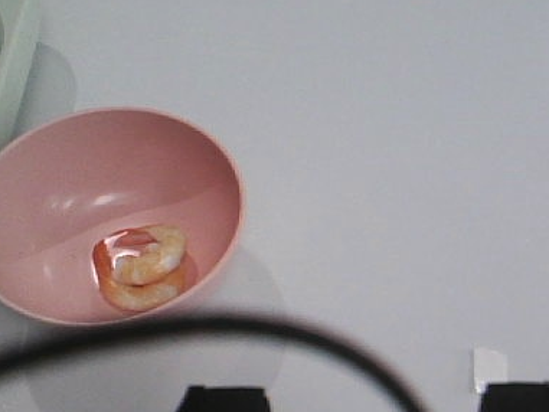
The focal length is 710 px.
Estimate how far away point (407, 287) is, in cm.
41.5
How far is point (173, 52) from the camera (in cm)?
50.2
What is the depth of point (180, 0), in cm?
53.3
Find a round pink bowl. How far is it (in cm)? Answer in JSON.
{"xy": [100, 172], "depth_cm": 40.4}
